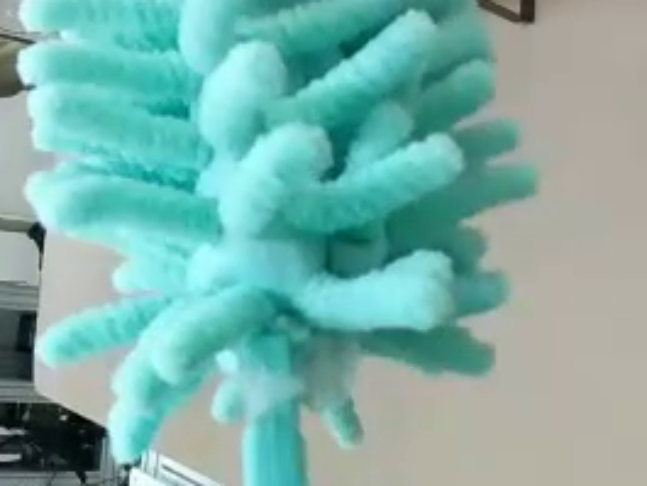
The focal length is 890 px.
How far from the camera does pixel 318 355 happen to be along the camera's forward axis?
115 millimetres

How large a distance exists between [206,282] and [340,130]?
2.6 cm

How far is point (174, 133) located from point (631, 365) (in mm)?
478

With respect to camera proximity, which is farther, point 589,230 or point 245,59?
point 589,230

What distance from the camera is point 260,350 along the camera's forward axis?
112 millimetres

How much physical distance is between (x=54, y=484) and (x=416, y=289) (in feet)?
8.99

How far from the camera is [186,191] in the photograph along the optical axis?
0.12 meters

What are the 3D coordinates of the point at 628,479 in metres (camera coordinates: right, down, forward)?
(0.194, 0.145, 0.524)

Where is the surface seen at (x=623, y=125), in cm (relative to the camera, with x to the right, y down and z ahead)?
(19.6, -7.8, 55.6)

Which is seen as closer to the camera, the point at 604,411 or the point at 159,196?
the point at 159,196

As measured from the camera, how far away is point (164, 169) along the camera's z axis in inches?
4.60

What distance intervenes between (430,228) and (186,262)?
0.108 feet

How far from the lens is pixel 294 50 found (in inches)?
4.37

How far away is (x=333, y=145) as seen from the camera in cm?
11.1

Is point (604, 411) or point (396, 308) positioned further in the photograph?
point (604, 411)

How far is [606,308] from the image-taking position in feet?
1.82

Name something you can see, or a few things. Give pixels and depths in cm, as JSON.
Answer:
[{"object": "fluffy teal duster", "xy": [252, 35], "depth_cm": 11.0}]

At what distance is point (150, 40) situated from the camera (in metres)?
0.12
